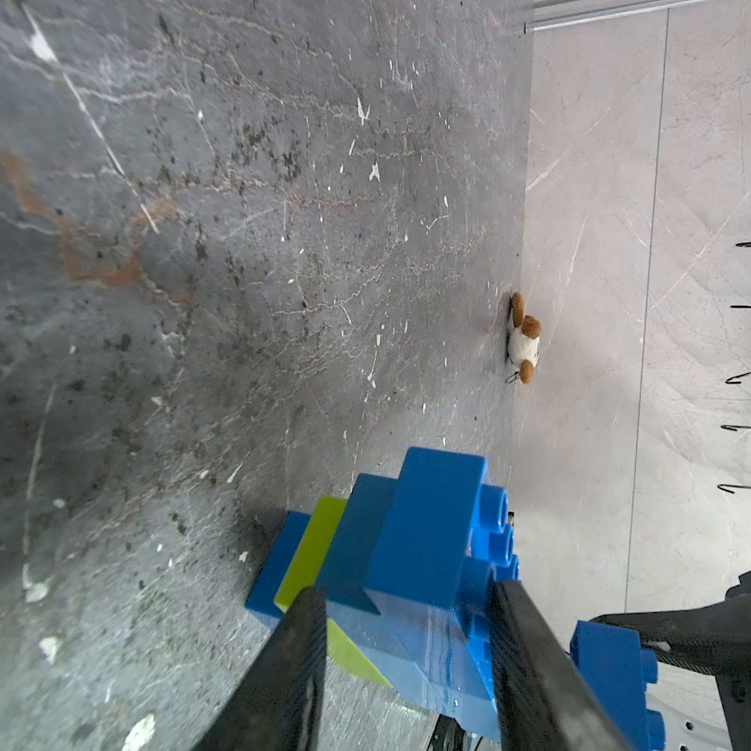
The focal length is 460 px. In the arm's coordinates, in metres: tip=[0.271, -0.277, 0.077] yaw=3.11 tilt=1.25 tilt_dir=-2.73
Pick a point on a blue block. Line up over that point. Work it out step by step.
Blue block: at (617, 668)
Going straight down, the gripper lands at: (409, 615)
Error right in the image ≈ 0.065 m
Error up in the image ≈ -0.043 m
Image right, in the arm's axes = (cos(yaw), sin(yaw)) = (cos(3.11), sin(3.11)) = (-1.000, 0.032)
Image up, in the arm's axes = (-sin(yaw), cos(yaw)) = (-0.032, -1.000)
Move = error right × image right + error up × image up = 0.065 × (-1.000, 0.032) + (-0.043) × (-0.032, -1.000) = (-0.064, 0.045) m
Target = tip + move = (0.271, -0.277) + (-0.064, 0.045) = (0.207, -0.232) m
Distance to move = √((-0.064)² + 0.045²) = 0.078 m
Lined up to begin with (within 0.02 m)? 0.078 ≥ 0.02, so no
